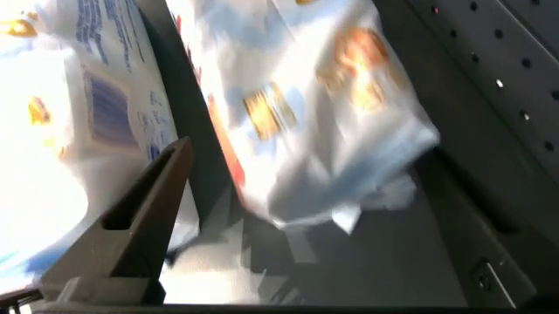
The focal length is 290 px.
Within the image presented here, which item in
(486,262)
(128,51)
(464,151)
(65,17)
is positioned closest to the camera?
(486,262)

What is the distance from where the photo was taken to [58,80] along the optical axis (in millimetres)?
97

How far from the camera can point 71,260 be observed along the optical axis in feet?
0.229

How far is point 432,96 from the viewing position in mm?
199

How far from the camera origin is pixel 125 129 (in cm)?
11.6

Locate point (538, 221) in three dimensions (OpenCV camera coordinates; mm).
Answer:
(156, 38, 169)

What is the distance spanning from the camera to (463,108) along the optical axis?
196mm

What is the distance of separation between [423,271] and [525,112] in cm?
12.2

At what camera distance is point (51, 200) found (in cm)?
8.3

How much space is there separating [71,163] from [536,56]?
0.751 ft

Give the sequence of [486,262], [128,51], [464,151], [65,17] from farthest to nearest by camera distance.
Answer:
[464,151] > [128,51] > [65,17] > [486,262]

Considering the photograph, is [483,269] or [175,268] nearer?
[483,269]

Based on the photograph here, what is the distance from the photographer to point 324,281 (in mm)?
165

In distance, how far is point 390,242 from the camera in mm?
169

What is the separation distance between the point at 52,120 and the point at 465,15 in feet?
0.756

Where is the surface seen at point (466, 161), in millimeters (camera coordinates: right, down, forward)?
(123, 3, 185)

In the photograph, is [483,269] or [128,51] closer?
[483,269]

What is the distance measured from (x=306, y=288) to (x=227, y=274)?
47 millimetres

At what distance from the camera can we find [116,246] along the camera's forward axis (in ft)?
0.240

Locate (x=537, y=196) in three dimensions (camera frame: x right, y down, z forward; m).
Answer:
(0.159, 0.024, 0.174)

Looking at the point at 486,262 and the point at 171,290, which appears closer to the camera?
the point at 486,262

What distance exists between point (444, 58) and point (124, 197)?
225 mm

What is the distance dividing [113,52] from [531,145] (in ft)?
0.804
